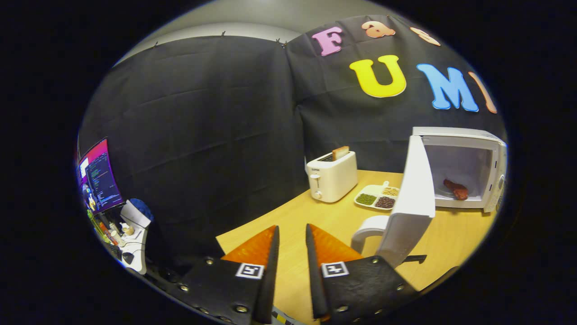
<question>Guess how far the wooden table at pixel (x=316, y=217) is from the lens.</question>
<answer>Roughly 0.460 meters from the viewpoint.</answer>
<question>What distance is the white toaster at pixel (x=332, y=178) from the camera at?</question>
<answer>It's about 0.475 meters away.</answer>
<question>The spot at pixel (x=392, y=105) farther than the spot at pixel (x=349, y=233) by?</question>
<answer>The spot at pixel (x=392, y=105) is farther by 0.223 meters.</answer>
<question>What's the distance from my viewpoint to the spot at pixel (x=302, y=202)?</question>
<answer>About 0.577 meters.</answer>
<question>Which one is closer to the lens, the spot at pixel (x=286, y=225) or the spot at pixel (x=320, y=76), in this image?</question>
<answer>The nearer one is the spot at pixel (x=286, y=225).</answer>
